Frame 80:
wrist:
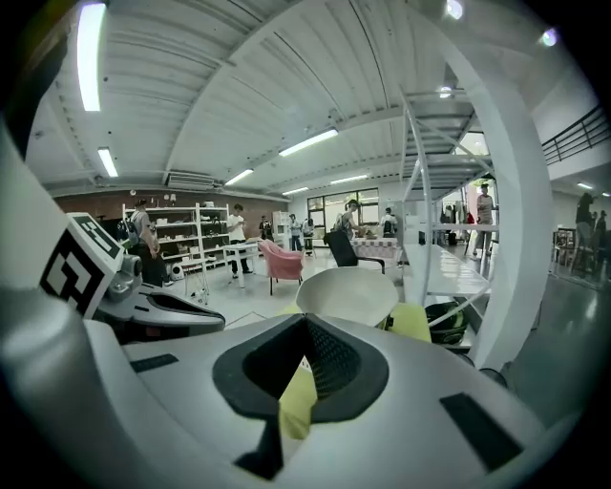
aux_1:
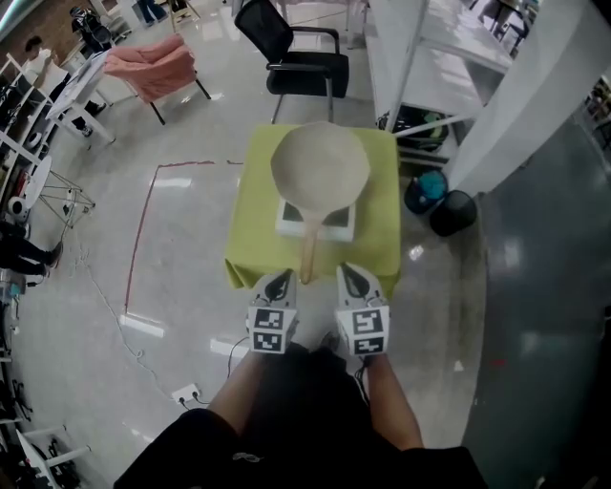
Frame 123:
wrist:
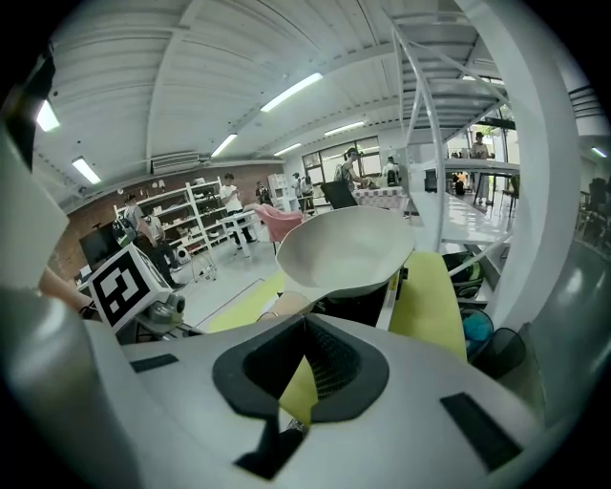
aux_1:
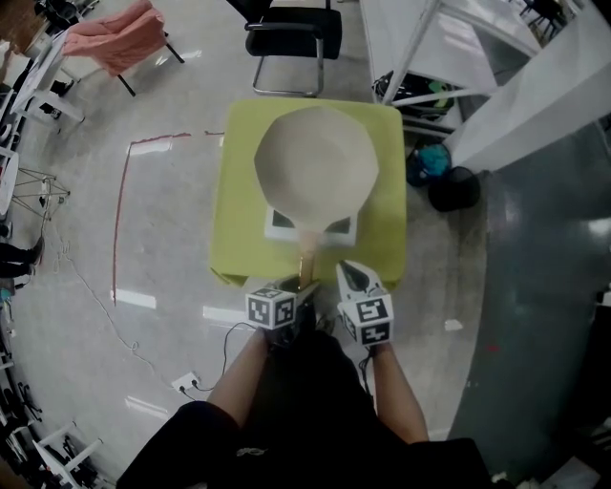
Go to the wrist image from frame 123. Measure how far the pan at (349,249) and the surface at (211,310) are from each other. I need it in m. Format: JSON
{"estimate_m": 1.80}
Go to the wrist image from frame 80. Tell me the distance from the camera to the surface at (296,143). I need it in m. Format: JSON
{"estimate_m": 2.25}
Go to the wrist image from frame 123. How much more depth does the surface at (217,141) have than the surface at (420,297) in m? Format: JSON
{"estimate_m": 2.75}
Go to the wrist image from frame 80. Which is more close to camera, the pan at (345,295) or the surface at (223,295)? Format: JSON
{"estimate": "pan at (345,295)"}
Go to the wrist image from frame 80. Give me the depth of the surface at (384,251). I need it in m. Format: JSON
{"estimate_m": 2.22}
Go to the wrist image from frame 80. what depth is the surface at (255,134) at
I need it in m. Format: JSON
{"estimate_m": 2.28}
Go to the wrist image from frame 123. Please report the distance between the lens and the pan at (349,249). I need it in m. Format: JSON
{"estimate_m": 0.41}
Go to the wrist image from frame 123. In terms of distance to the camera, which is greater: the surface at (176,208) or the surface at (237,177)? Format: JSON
{"estimate": "surface at (237,177)"}
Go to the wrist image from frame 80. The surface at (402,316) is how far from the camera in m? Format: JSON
{"estimate_m": 0.50}
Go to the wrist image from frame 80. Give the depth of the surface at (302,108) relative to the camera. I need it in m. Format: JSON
{"estimate_m": 1.74}
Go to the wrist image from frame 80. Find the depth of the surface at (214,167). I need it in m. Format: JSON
{"estimate_m": 3.28}
